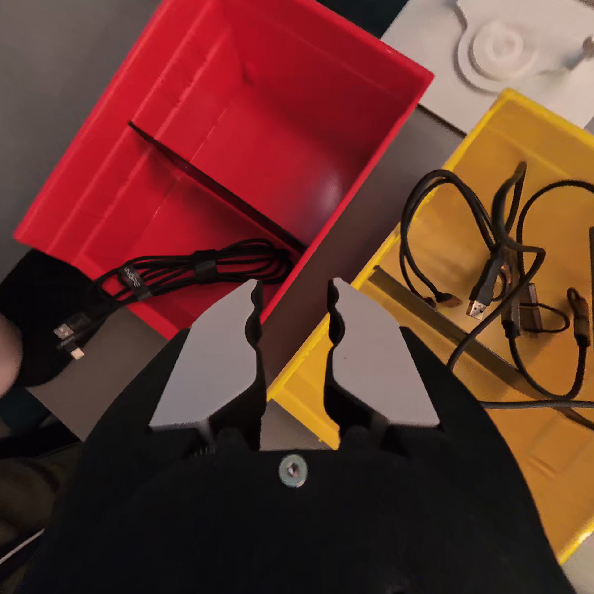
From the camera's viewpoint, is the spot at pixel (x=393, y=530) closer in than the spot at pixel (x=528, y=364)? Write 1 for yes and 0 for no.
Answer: 1
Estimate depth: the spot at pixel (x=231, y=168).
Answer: roughly 11.5 in
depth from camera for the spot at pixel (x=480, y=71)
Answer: roughly 10.1 in
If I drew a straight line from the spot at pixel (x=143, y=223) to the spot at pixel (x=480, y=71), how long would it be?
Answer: roughly 15.8 in
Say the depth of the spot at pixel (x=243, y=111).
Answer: roughly 11.5 in
